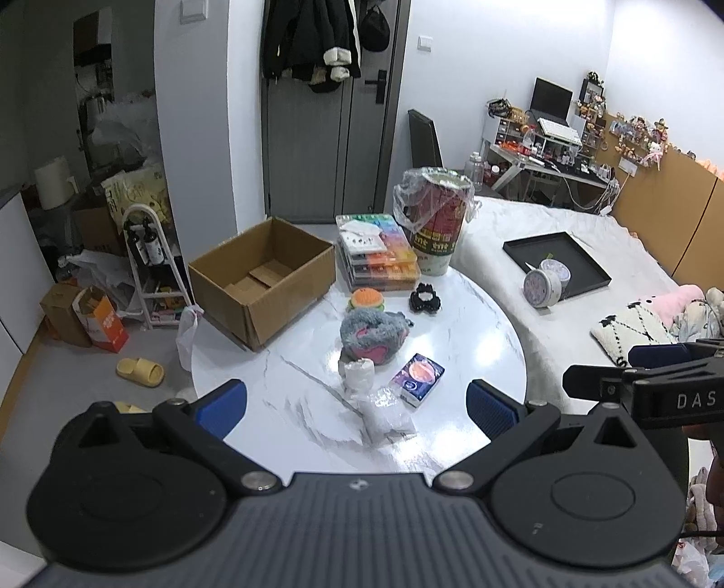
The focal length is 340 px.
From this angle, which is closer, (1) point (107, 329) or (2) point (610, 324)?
(2) point (610, 324)

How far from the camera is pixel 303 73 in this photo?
1393mm

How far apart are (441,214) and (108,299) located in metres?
1.433

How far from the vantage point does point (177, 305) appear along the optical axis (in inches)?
53.30

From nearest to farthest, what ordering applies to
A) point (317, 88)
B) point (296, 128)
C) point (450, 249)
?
point (450, 249), point (317, 88), point (296, 128)

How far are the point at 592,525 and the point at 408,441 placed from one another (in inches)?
15.50

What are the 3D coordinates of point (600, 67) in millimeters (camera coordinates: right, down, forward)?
(1756, -1704, 1491)

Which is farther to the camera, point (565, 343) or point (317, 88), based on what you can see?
point (317, 88)

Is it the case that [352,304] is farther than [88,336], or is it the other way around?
[88,336]

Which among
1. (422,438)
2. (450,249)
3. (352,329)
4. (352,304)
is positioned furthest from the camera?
(450,249)

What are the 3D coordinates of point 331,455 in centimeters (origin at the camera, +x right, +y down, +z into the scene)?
(-3.4, 18.8, 38.3)

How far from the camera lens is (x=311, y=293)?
0.544 m

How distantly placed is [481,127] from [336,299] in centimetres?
187.4

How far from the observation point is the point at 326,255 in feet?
1.781

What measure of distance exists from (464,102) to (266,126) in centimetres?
121.3

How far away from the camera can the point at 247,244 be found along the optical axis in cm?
58.2

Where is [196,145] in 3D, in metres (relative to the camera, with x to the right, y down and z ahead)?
(-0.529, -0.510, 0.915)

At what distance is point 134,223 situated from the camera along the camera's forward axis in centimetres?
100.5

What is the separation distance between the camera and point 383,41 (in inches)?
53.61

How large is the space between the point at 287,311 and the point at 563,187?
7.534ft

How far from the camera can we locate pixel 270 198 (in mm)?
2046

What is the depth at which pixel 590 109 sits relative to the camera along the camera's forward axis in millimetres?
1663

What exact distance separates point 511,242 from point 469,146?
1.011m
